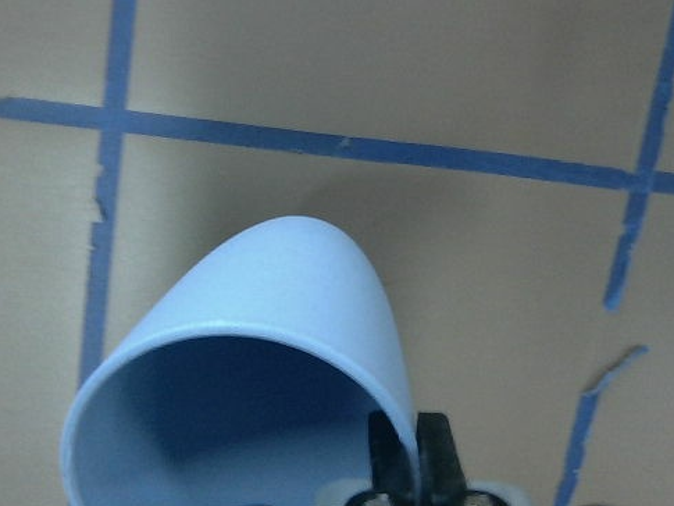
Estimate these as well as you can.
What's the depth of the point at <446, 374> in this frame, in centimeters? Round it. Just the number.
31
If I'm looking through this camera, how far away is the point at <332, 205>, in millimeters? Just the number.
291
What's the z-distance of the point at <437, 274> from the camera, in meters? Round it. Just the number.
0.30
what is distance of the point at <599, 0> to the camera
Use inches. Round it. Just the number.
11
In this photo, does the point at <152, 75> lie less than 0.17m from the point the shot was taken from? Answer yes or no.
no
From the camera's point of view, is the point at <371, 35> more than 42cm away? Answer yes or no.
no
